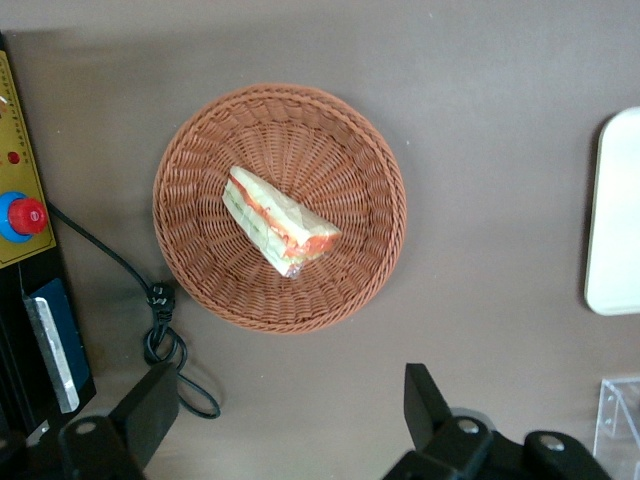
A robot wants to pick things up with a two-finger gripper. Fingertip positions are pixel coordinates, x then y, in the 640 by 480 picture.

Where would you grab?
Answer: [[147, 315], [183, 313]]

